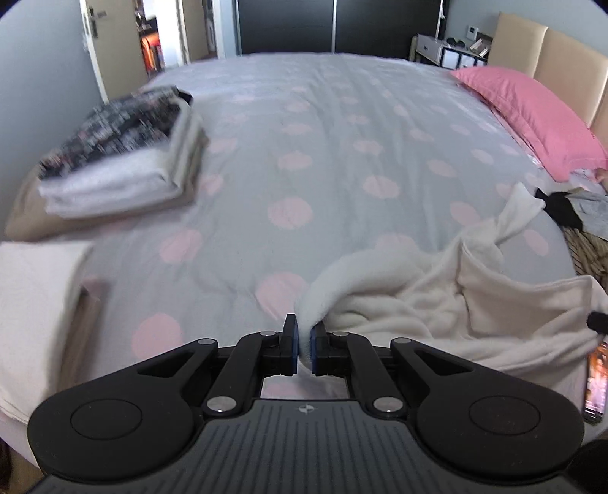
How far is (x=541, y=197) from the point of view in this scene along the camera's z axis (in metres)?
0.537

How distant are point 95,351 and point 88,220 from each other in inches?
10.34

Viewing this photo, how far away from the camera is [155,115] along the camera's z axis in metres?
0.366

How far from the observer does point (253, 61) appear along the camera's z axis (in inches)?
45.72

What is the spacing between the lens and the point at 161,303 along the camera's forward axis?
0.355 meters

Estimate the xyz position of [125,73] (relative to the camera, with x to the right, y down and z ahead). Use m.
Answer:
(-1.481, -1.485, 1.635)

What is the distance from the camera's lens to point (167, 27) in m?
2.400

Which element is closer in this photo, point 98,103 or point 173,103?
point 173,103

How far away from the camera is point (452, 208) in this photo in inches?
19.32

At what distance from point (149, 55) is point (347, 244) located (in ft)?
13.662

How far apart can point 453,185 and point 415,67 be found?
1.133 meters

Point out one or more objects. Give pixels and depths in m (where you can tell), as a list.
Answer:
- cream fleece garment (436, 300)
- phone (595, 380)
- bed (342, 151): 0.595 m
- pink pillow (532, 110)

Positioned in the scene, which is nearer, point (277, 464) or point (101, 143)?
point (277, 464)

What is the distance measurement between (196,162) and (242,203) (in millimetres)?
141

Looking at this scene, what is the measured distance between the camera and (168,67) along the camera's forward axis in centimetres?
289.5

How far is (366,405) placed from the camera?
0.202 feet

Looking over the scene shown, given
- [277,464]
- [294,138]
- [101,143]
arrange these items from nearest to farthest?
1. [277,464]
2. [101,143]
3. [294,138]

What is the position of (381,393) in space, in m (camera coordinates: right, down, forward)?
(0.020, 0.037, 0.065)
